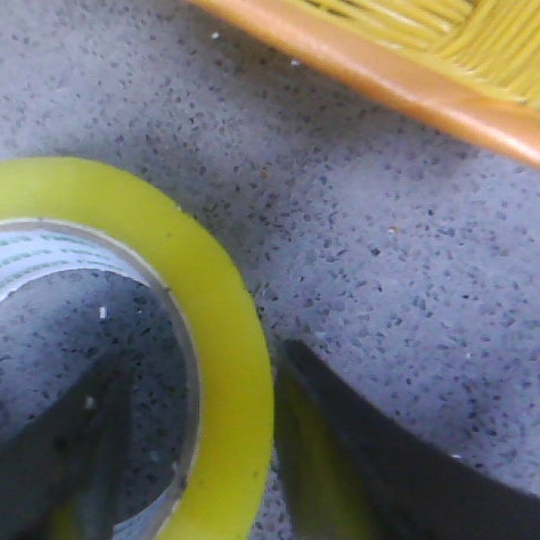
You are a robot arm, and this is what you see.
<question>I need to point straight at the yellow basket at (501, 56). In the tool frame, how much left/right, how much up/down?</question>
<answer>Right: 6.7 cm, up: 6.8 cm</answer>
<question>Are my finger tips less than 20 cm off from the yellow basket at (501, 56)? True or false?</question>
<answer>True</answer>
